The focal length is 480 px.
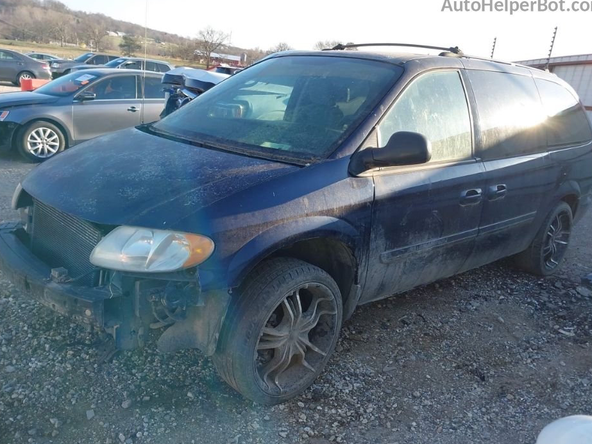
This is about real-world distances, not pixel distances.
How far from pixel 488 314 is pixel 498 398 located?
1.14 meters

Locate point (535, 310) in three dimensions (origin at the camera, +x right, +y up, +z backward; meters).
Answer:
(2.04, -0.75, -4.12)

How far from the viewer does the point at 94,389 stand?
2.63 meters

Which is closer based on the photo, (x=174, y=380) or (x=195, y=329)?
(x=195, y=329)

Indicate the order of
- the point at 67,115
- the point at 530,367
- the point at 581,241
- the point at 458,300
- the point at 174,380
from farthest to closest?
the point at 67,115 > the point at 581,241 > the point at 458,300 > the point at 530,367 > the point at 174,380

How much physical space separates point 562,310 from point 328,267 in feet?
8.32

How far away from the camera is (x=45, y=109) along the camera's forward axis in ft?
24.4

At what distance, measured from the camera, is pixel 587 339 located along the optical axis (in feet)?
12.2

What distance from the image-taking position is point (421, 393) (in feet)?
9.48

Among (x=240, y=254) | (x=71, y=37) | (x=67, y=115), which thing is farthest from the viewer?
(x=71, y=37)

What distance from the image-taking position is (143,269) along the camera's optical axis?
2176 mm

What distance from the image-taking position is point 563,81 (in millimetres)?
4703

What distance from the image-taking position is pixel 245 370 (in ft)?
7.99

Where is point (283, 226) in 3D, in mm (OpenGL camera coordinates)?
(-61, -20, -2411)

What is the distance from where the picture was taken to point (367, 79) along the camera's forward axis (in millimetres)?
3099

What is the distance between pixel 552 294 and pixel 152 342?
3.59 meters

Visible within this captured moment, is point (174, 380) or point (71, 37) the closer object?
point (174, 380)

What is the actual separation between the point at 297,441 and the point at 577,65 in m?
12.3

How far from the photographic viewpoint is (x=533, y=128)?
3983 millimetres

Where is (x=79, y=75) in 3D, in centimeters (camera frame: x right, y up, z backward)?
(-363, 246, -815)

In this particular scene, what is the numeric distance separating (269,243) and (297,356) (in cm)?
79

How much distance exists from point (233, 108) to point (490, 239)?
219 cm

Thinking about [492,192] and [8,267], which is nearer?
[8,267]
